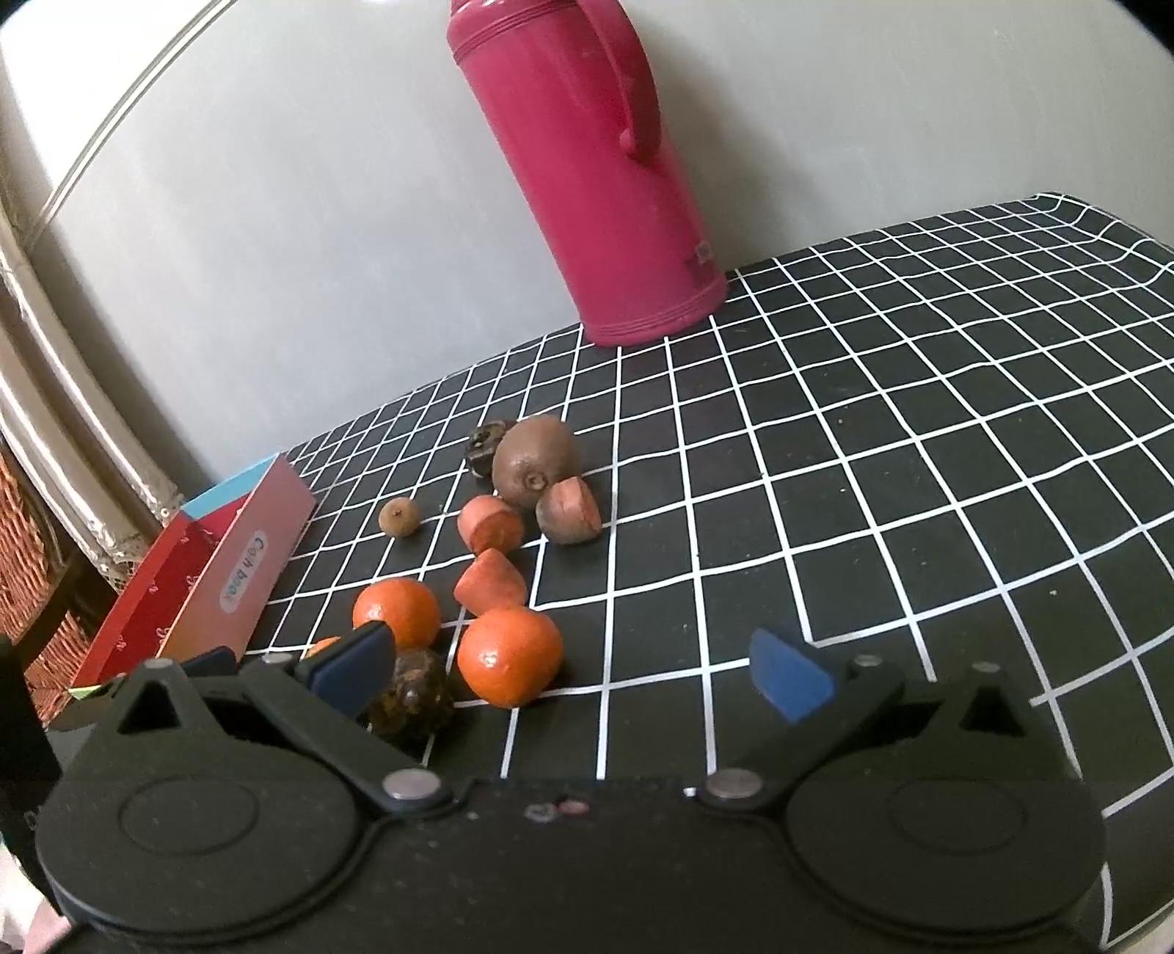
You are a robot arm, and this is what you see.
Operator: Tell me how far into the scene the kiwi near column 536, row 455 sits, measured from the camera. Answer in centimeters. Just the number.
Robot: 27.5
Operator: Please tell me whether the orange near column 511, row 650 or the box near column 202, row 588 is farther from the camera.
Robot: box
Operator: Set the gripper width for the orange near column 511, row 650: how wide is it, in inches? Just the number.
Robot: 1.5
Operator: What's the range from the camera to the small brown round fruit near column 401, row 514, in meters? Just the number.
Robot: 0.332
